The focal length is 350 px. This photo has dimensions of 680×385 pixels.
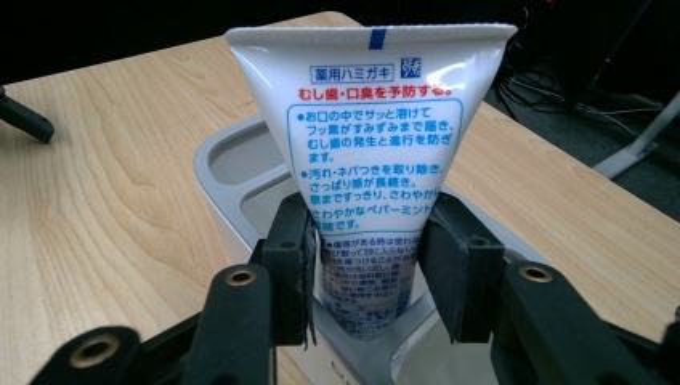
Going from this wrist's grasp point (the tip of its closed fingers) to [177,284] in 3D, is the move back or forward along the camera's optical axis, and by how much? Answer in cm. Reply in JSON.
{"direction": "forward", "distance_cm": 11.7}

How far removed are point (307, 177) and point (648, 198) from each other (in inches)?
66.16

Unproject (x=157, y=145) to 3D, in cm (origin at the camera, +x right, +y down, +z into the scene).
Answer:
(-16.5, -4.3, 31.6)

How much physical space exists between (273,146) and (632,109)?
207.9cm

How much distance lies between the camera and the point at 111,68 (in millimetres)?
396

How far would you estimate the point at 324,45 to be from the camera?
70mm

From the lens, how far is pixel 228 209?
128 millimetres

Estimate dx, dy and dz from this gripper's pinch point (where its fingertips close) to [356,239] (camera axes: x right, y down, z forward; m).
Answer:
(-0.005, 0.005, -0.027)

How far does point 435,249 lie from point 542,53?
2234mm

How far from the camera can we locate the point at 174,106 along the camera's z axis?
35.6cm

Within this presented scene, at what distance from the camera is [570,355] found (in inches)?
1.93

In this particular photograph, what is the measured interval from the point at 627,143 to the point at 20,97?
1973 millimetres

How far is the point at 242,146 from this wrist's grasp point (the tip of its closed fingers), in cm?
8.0

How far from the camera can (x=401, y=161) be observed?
7.9 centimetres

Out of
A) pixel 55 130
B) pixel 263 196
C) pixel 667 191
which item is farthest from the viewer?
pixel 667 191

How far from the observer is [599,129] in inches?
62.12

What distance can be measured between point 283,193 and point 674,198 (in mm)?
1724

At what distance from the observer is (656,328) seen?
0.23 meters

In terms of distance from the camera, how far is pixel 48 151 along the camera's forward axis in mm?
303

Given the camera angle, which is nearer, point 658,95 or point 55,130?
point 55,130

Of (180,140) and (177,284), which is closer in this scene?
(177,284)

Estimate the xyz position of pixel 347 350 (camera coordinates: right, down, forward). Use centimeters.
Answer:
(0.2, 4.6, 10.1)

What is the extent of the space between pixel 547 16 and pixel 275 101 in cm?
215.6

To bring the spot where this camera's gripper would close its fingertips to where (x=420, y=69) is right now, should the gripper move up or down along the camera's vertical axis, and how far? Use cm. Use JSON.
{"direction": "up", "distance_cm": 3.2}

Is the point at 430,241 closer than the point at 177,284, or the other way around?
the point at 430,241

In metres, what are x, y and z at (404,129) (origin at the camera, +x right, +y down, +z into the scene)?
(0.014, -0.014, 0.076)

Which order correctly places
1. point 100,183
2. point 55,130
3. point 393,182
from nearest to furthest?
point 393,182 < point 100,183 < point 55,130
